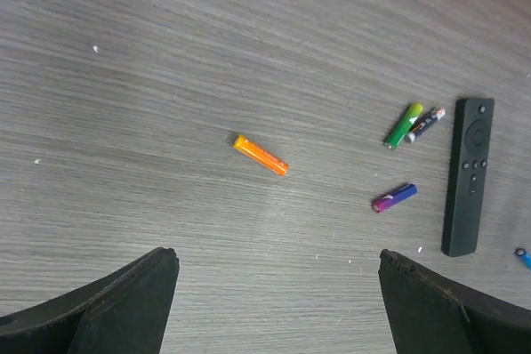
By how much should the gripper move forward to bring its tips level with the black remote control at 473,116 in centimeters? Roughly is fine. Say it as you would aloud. eighteen centimetres
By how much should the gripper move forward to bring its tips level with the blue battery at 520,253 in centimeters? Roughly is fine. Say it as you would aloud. fourteen centimetres
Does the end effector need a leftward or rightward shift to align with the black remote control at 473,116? right
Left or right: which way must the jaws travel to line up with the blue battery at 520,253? right
